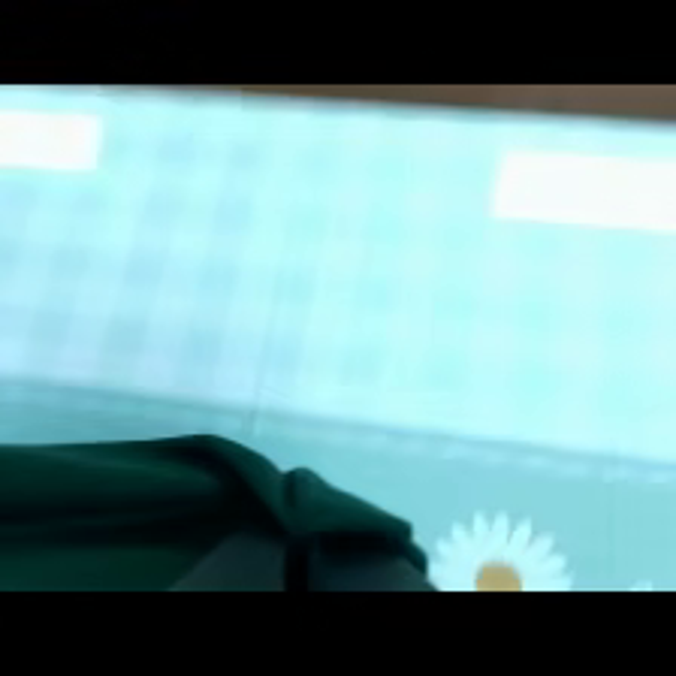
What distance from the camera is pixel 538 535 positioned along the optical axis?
0.587m

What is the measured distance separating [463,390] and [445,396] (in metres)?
0.018

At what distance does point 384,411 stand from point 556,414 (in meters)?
0.154

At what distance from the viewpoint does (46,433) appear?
2.157 ft

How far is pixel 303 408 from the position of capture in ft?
2.106

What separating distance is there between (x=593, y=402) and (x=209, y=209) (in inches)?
16.57

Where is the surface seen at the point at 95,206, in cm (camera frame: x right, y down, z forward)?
(-21.0, -18.0, 73.4)

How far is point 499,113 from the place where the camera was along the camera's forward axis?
0.736 m

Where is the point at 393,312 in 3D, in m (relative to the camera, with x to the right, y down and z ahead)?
(0.097, -0.062, 0.669)

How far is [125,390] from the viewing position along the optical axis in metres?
0.664

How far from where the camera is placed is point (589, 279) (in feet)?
2.188

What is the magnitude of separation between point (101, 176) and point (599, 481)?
581mm

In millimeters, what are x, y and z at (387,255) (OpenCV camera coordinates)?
(95, -122, 691)

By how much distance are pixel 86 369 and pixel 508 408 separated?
0.402 metres

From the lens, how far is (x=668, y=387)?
625 mm

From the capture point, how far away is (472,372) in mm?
642

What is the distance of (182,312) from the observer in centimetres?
68.6

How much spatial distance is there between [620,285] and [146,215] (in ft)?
1.568
